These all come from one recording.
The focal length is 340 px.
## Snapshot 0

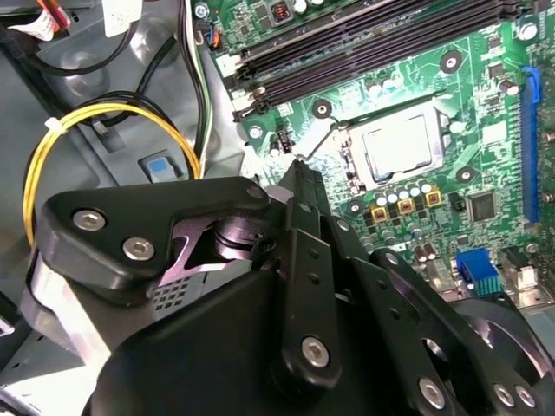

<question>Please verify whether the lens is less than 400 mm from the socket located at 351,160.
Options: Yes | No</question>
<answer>Yes</answer>
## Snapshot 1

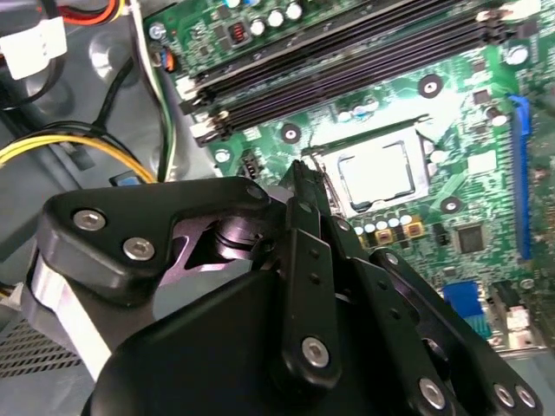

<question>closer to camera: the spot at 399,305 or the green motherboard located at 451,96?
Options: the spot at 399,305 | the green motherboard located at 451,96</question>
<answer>the spot at 399,305</answer>
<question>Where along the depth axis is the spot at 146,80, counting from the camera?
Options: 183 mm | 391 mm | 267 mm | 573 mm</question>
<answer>183 mm</answer>
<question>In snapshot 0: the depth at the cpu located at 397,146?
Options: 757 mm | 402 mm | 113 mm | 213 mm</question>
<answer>213 mm</answer>
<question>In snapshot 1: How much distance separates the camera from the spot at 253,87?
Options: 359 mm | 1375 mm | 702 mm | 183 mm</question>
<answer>183 mm</answer>
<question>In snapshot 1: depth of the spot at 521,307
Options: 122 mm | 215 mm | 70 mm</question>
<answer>215 mm</answer>
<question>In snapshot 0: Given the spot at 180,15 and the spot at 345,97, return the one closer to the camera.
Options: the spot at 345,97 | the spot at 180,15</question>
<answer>the spot at 180,15</answer>
